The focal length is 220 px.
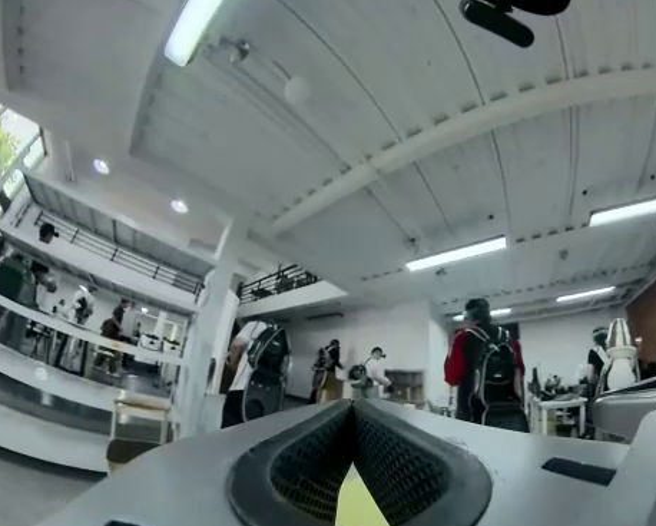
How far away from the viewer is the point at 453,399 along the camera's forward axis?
3641 mm

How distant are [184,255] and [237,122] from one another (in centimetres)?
123.3

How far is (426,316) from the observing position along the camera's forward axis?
407.9 centimetres

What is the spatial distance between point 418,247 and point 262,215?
84.72 inches

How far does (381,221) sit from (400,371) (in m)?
3.013

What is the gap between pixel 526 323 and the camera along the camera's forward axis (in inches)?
152.69

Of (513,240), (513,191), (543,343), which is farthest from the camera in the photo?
(543,343)

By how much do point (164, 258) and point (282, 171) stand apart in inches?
55.82

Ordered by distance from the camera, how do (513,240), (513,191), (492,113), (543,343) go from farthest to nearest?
(543,343), (513,240), (513,191), (492,113)

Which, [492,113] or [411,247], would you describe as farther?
[411,247]

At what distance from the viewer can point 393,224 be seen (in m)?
2.613

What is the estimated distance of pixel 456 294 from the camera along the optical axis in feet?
13.101

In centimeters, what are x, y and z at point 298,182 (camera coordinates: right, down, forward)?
(-31.3, -85.1, 227.0)

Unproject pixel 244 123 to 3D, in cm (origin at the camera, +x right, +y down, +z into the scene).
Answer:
(-73.9, -122.8, 173.6)

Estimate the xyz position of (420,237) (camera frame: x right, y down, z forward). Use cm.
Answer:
(121.3, -36.4, 273.2)

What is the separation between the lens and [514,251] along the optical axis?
2.534 meters

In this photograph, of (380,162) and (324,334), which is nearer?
(380,162)

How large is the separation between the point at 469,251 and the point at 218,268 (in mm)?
2735

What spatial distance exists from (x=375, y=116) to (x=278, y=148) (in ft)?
2.967

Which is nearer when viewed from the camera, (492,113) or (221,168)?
(492,113)

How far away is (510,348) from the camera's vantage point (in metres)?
0.975

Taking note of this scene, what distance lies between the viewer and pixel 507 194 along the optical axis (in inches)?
71.82

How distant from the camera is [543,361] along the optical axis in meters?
3.172
